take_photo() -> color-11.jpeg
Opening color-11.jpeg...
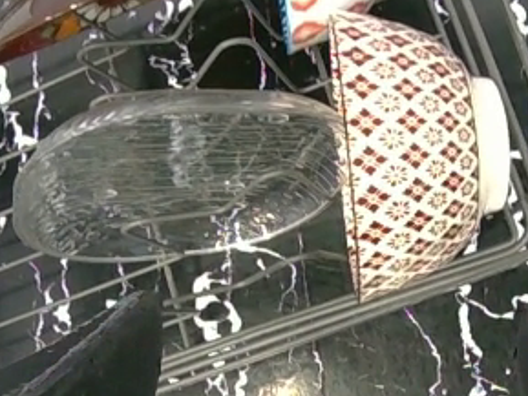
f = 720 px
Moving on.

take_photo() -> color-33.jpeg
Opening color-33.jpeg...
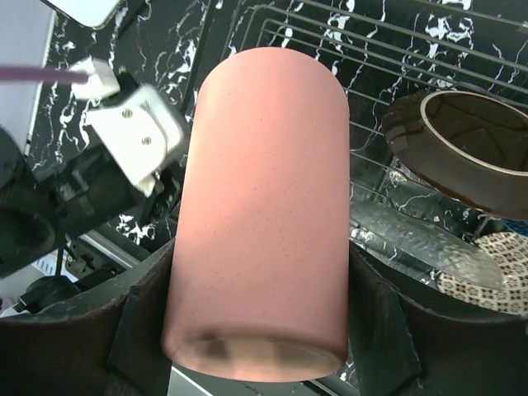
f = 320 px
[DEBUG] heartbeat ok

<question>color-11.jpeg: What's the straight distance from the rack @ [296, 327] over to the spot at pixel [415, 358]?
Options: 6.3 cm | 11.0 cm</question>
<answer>6.3 cm</answer>
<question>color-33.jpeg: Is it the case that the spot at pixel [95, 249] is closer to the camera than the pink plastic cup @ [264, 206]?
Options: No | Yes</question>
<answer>No</answer>
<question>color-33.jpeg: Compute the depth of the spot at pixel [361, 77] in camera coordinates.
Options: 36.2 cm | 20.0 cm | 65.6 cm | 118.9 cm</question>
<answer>36.2 cm</answer>
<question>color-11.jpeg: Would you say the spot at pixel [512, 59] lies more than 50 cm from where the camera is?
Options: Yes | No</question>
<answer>No</answer>
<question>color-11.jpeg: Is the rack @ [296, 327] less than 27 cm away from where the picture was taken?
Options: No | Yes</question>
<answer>No</answer>
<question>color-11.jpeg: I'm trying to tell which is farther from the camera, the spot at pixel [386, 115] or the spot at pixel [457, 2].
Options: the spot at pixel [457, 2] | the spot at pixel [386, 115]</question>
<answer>the spot at pixel [457, 2]</answer>
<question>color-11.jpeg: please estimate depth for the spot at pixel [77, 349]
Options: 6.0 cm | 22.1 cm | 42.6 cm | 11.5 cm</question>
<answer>11.5 cm</answer>
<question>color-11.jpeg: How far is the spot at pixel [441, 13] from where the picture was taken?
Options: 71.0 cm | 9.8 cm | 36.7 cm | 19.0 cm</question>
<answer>36.7 cm</answer>
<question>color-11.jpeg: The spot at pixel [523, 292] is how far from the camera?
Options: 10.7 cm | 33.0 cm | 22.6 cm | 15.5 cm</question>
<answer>33.0 cm</answer>
